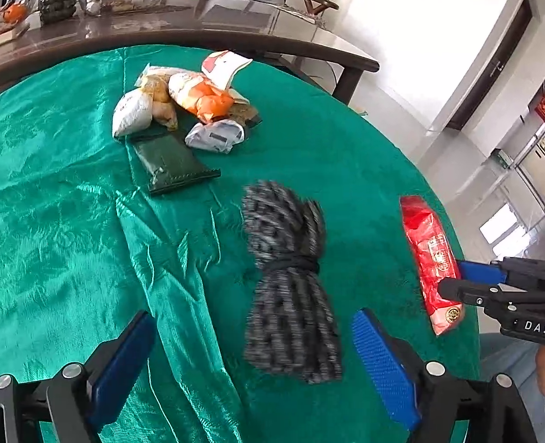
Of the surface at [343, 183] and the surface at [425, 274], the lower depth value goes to the surface at [425, 274].
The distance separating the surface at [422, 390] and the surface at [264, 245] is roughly 11 cm.
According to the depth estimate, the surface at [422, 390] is 6 cm from the camera.
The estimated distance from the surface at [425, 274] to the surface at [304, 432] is 16 cm.
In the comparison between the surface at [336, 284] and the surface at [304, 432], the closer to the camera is the surface at [304, 432].
